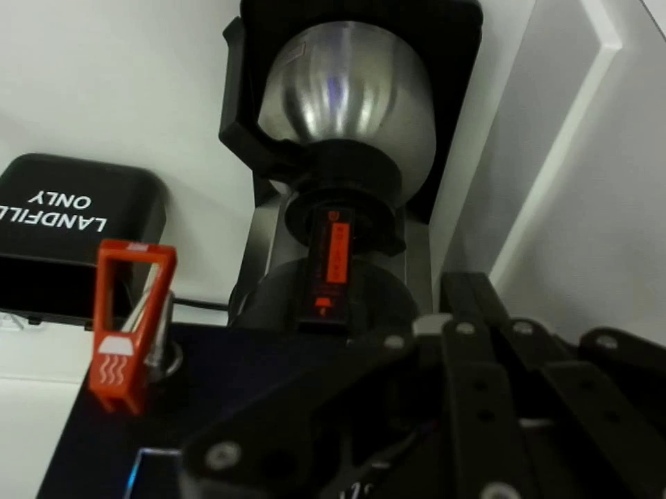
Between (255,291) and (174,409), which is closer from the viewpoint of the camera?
(174,409)

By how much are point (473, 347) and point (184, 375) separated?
161mm

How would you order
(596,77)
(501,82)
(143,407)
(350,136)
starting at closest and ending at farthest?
(143,407) → (596,77) → (350,136) → (501,82)

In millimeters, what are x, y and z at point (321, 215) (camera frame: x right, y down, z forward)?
(-6, -20, 296)

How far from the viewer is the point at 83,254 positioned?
0.547 meters

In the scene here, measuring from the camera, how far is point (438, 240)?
0.710 meters

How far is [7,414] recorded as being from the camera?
31.20 inches

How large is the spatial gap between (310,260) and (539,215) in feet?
0.803

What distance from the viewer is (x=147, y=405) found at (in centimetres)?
22.8

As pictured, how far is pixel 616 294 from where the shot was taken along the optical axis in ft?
0.993

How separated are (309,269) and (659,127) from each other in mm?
207

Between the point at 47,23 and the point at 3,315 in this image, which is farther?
the point at 3,315

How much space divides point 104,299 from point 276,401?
0.124 m

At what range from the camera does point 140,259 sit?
203 millimetres

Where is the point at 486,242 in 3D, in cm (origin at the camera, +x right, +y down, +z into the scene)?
(16.6, -0.7, 53.9)

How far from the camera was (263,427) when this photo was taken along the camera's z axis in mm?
93

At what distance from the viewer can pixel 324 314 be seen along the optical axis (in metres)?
0.257

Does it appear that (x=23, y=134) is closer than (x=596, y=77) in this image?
No

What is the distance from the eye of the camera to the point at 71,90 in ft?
1.889

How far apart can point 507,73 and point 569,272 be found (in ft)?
0.781

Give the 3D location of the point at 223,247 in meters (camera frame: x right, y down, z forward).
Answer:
(-0.162, -0.004, 0.770)

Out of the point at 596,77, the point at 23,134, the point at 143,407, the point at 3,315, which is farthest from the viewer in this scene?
the point at 3,315

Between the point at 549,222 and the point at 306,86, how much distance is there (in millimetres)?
234
